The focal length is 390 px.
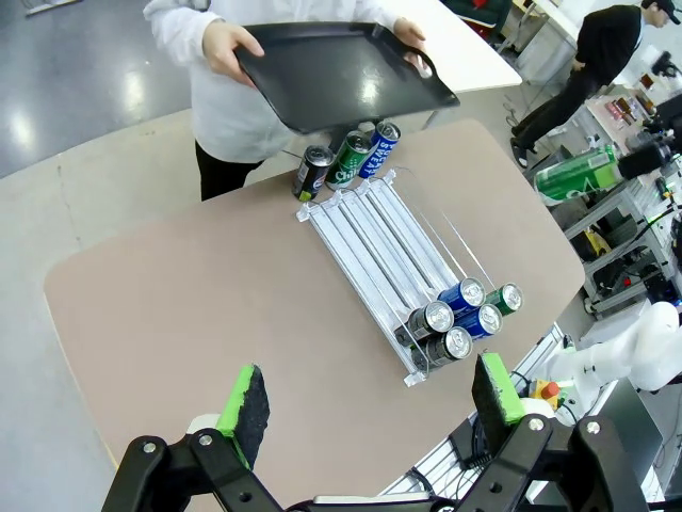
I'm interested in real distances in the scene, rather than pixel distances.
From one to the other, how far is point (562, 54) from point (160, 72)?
3.561 meters

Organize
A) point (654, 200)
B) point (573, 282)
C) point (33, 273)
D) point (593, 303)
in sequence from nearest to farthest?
1. point (573, 282)
2. point (33, 273)
3. point (654, 200)
4. point (593, 303)

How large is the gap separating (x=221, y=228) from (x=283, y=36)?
0.363 meters

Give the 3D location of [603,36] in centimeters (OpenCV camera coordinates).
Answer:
(154.0, -130.9, 159.5)

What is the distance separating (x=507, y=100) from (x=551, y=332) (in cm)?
277.1

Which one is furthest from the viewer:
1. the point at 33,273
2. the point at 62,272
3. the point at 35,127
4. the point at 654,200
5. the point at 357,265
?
the point at 654,200

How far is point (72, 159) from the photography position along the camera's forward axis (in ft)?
4.857

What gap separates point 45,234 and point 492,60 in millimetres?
2029

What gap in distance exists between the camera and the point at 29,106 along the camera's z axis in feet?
4.864

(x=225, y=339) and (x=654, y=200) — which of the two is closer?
(x=225, y=339)

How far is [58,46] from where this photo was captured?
1.698 m

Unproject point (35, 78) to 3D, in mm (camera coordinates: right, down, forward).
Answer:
(-1788, -1070, 1559)

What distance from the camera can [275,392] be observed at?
0.580m

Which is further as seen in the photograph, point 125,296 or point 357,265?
point 357,265

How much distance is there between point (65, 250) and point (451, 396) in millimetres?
1526

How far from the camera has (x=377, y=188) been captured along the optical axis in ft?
2.655

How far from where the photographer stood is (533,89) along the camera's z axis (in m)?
3.418

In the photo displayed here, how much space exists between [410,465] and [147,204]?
1.474 meters

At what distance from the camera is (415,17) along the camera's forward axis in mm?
1301

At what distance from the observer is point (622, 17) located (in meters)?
1.426

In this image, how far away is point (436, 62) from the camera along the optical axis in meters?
1.173

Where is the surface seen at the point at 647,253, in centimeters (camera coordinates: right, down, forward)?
(208.5, -5.1, 203.0)

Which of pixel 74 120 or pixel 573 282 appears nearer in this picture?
pixel 573 282
